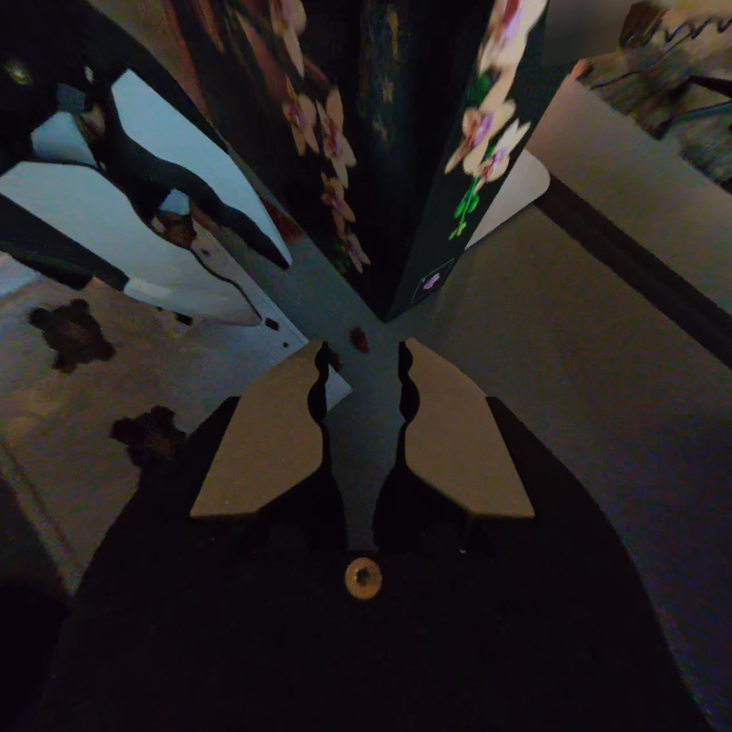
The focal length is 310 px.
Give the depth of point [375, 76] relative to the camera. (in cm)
Estimated at 10.6 centimeters.
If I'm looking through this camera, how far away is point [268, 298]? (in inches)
8.7 inches from the camera.
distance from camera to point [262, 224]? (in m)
I'd estimate 0.152 meters.
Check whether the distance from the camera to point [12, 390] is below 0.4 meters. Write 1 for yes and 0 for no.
1
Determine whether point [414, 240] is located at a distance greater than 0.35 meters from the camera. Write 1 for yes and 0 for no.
0
